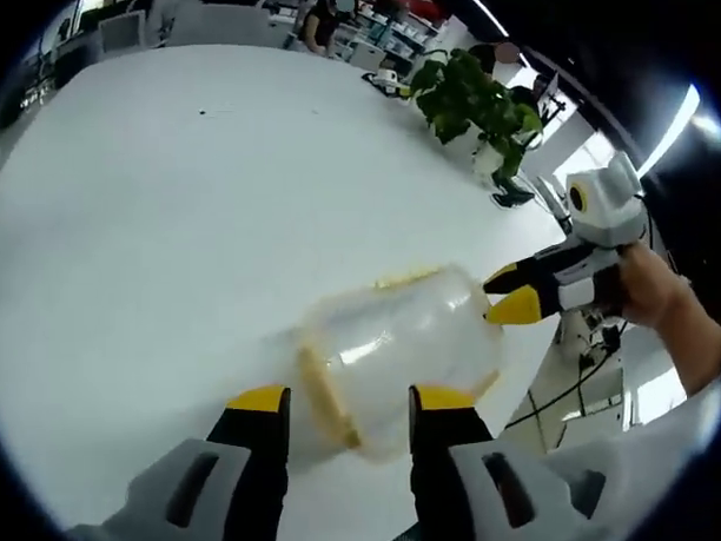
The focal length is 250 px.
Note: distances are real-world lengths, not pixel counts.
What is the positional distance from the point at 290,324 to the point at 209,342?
7.0 cm

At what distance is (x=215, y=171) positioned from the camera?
0.23m

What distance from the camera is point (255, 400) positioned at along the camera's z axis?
83 millimetres

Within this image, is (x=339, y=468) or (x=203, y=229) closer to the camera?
(x=339, y=468)

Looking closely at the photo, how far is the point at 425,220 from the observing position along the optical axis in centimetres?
36.4

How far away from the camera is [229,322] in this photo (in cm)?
17.4

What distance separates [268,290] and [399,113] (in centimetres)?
64.0

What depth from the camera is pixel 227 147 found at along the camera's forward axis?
0.26 meters

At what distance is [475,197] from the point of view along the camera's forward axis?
52.0 centimetres

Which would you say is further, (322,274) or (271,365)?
(322,274)

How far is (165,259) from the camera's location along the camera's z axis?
0.17 m

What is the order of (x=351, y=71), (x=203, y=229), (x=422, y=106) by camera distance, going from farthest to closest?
(x=351, y=71) → (x=422, y=106) → (x=203, y=229)

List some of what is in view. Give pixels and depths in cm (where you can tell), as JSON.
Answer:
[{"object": "white table", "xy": [165, 198], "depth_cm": 19.0}, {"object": "potted plant", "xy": [471, 99], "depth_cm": 42.3}, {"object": "clear plastic container", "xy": [395, 345]}]

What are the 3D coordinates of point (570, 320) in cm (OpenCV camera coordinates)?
(269.9, 63.4, 230.7)

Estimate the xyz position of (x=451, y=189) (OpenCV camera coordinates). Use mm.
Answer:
(189, -168, 475)

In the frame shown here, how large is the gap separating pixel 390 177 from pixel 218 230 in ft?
0.91

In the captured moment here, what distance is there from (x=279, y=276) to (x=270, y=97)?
1.244 feet

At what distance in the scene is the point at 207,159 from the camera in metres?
0.24
